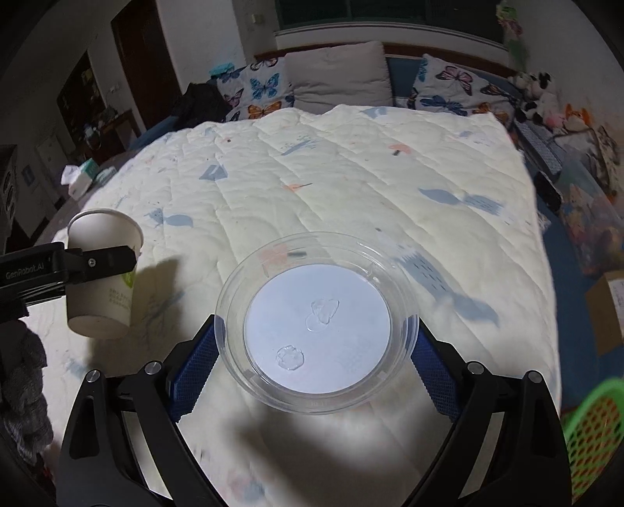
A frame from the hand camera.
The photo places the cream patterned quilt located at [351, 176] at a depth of 24 cm.
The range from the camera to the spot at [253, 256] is 13 cm.
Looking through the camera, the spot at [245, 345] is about 11 cm away.
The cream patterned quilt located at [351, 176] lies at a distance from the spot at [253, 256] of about 15 cm.
